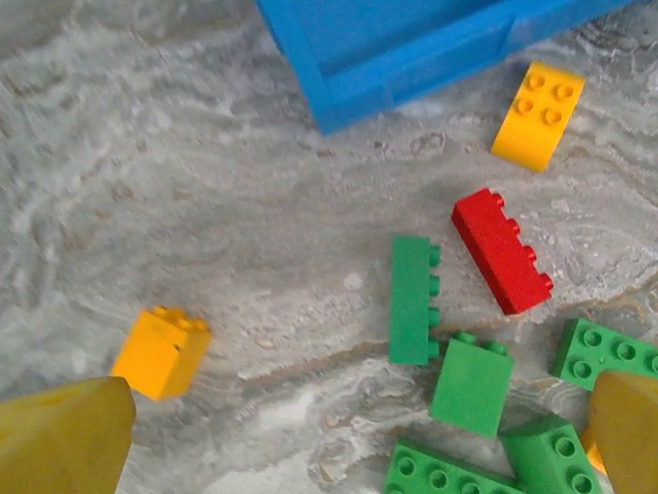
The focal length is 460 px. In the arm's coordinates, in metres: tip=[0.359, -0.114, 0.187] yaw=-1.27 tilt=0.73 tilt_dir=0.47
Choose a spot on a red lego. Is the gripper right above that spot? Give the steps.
Red lego: at (518, 286)
Going straight down, the gripper lands at: (403, 373)
Offset right in the image ≈ 0.060 m
Offset up in the image ≈ 0.042 m
Image right, in the arm's axes = (cos(yaw), sin(yaw)) = (cos(-1.27), sin(-1.27)) = (0.296, -0.955)
Image up, in the arm's axes = (-sin(yaw), cos(yaw)) = (0.955, 0.296)
Move = offset right × image right + offset up × image up = 0.060 × (0.296, -0.955) + 0.042 × (0.955, 0.296) = (0.058, -0.045) m
Goal = tip + move = (0.359, -0.114) + (0.058, -0.045) = (0.417, -0.159) m
Distance to move = √(0.058² + (-0.045)²) = 0.073 m
Lined up (within 0.02 m)? 0.073 ≥ 0.02, so no
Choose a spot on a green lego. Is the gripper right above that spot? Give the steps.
Green lego: at (475, 376)
Going straight down, the gripper lands at: (403, 373)
Offset right in the image ≈ 0.037 m
Offset up in the image ≈ 0.000 m
Image right, in the arm's axes = (cos(yaw), sin(yaw)) = (cos(-1.27), sin(-1.27)) = (0.296, -0.955)
Image up, in the arm's axes = (-sin(yaw), cos(yaw)) = (0.955, 0.296)
Move = offset right × image right + offset up × image up = 0.037 × (0.296, -0.955) + 0.000 × (0.955, 0.296) = (0.011, -0.035) m
Goal = tip + move = (0.359, -0.114) + (0.011, -0.035) = (0.370, -0.149) m
Distance to move = √(0.011² + (-0.035)²) = 0.037 m
Lined up (within 0.02 m)? 0.037 ≥ 0.02, so no
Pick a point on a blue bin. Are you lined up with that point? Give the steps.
Blue bin: at (376, 26)
Going straight down, the gripper lands at: (403, 373)
Offset right in the image ≈ -0.010 m
Offset up in the image ≈ 0.217 m
Image right, in the arm's axes = (cos(yaw), sin(yaw)) = (cos(-1.27), sin(-1.27)) = (0.296, -0.955)
Image up, in the arm's axes = (-sin(yaw), cos(yaw)) = (0.955, 0.296)
Move = offset right × image right + offset up × image up = -0.010 × (0.296, -0.955) + 0.217 × (0.955, 0.296) = (0.204, 0.074) m
Goal = tip + move = (0.359, -0.114) + (0.204, 0.074) = (0.563, -0.040) m
Distance to move = √(0.204² + 0.074²) = 0.217 m
Lined up (within 0.02 m)? 0.217 ≥ 0.02, so no
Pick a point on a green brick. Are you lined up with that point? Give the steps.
Green brick: at (547, 458)
Going straight down, the gripper lands at: (403, 373)
Offset right in the image ≈ 0.067 m
Offset up in the image ≈ -0.037 m
Image right, in the arm's axes = (cos(yaw), sin(yaw)) = (cos(-1.27), sin(-1.27)) = (0.296, -0.955)
Image up, in the arm's axes = (-sin(yaw), cos(yaw)) = (0.955, 0.296)
Move = offset right × image right + offset up × image up = 0.067 × (0.296, -0.955) + (-0.037) × (0.955, 0.296) = (-0.016, -0.075) m
Goal = tip + move = (0.359, -0.114) + (-0.016, -0.075) = (0.343, -0.189) m
Distance to move = √((-0.016)² + (-0.075)²) = 0.077 m
Lined up (within 0.02 m)? 0.077 ≥ 0.02, so no
